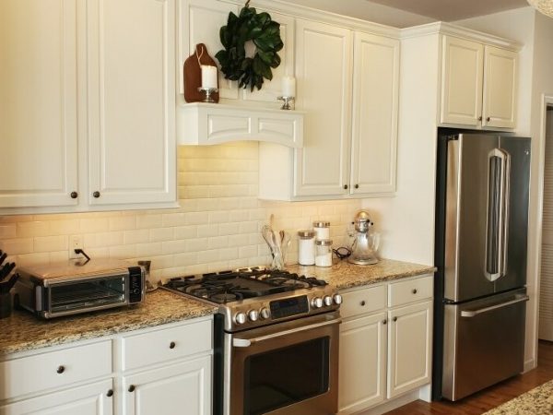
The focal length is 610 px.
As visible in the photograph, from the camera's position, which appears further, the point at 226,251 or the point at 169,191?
the point at 226,251

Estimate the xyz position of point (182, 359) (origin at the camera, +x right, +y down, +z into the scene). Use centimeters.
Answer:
(-42, 68, 274)

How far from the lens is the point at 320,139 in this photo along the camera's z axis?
3.63 m

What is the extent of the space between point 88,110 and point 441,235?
2391 millimetres

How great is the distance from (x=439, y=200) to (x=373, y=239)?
1.62 ft

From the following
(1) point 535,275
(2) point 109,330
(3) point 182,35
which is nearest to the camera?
(2) point 109,330

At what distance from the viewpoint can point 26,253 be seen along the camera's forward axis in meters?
2.82

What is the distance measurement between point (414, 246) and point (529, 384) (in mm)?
1401

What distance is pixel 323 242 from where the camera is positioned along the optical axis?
3863 mm

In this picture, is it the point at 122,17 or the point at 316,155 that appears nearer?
the point at 122,17

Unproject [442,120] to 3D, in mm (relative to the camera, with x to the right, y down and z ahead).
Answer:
(1078, -565, 3945)

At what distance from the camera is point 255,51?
324cm

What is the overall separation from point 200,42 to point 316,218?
61.8 inches

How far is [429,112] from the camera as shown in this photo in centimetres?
393

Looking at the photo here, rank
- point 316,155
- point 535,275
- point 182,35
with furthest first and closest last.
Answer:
point 535,275, point 316,155, point 182,35

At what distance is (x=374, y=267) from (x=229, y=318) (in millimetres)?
1432

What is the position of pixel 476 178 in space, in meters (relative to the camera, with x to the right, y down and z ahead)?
(1.30, -0.19, 3.95)

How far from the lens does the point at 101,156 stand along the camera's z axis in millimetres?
2715

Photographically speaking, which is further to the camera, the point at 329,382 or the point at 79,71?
the point at 329,382

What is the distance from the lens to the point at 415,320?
12.8 ft

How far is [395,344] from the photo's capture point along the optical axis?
12.5ft

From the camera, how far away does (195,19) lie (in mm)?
3008

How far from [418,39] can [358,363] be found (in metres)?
2.10
